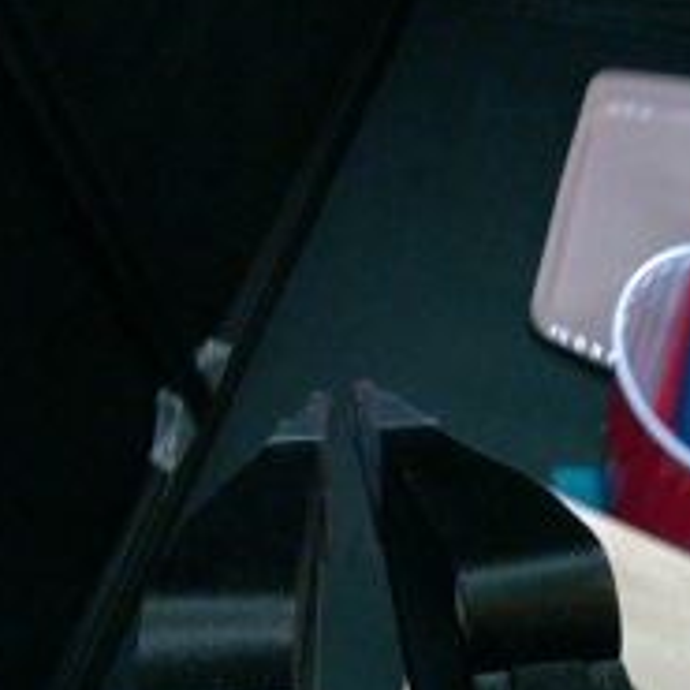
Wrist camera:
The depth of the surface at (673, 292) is 0.283 metres.
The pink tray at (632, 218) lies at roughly 0.416 metres from the camera.
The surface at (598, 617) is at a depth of 0.073 metres.
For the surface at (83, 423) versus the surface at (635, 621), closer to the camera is the surface at (635, 621).
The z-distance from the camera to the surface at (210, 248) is 0.379 metres.
